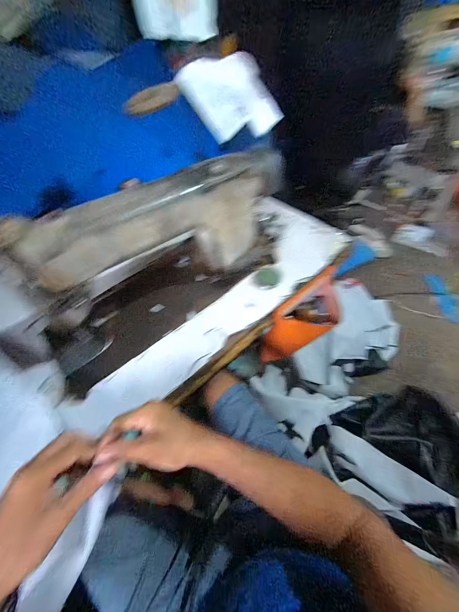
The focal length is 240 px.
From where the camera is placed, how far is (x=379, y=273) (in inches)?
76.93

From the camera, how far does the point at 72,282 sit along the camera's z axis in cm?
33.5

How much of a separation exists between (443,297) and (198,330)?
172.1 centimetres

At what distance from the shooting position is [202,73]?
562 millimetres

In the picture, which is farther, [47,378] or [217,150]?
[217,150]

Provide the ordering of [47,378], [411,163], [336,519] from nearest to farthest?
[336,519], [47,378], [411,163]

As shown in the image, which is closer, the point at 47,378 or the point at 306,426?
the point at 47,378

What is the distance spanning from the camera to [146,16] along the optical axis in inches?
18.82

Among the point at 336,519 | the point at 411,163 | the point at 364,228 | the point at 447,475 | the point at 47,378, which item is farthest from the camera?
the point at 411,163

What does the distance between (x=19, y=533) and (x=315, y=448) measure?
838mm

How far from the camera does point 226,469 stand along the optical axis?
31.6 cm

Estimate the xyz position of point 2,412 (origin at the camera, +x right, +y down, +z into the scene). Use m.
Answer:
(-0.355, 0.166, 0.381)

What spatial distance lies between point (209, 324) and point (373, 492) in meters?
0.778

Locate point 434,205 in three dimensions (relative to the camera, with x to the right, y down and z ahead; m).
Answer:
(1.524, -0.745, 1.817)

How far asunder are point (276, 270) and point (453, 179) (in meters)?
2.000

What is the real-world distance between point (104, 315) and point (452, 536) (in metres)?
1.182

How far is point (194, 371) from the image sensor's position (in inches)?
16.23

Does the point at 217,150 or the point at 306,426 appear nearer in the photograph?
the point at 217,150

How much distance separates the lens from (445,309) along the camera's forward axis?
58.02 inches

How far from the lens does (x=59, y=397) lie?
39.5 centimetres

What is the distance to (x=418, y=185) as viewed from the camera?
185.8 cm

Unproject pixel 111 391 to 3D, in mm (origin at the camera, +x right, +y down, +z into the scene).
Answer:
(-192, 139, 395)

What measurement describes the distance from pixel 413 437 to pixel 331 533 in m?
0.759
